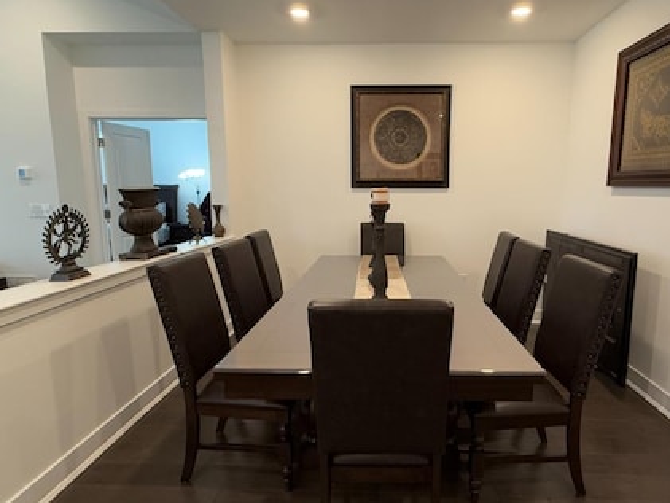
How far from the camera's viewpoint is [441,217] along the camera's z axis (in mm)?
3547

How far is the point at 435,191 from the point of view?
139 inches

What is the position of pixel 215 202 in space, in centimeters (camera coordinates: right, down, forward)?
(-97, -41, 355)

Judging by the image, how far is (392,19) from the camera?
2.91 m

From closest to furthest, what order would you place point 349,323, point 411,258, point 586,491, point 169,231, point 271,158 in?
point 349,323
point 586,491
point 411,258
point 271,158
point 169,231

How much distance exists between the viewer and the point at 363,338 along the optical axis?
109cm

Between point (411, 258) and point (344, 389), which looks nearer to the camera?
point (344, 389)

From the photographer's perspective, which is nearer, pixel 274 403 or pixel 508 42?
pixel 274 403

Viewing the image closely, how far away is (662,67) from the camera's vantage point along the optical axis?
2095mm

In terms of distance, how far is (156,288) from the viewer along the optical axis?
65.3 inches

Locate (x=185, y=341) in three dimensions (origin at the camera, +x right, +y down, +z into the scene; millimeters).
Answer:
(-583, 360, 1711)

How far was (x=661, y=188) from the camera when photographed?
2110 mm

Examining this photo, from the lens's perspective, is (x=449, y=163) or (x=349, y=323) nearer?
(x=349, y=323)

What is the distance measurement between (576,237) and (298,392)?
2.60 metres

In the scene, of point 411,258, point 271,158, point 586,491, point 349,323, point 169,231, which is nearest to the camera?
point 349,323

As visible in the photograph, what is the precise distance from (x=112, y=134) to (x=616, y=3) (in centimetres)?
441

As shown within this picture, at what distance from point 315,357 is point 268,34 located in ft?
9.86

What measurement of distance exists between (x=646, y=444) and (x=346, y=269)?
1891mm

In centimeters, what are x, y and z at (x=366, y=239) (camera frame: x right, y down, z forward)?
(30, -10, 342)

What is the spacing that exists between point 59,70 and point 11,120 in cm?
59

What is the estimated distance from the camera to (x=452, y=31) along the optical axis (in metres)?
3.06

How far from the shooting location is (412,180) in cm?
351

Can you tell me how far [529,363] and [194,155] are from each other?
292 inches
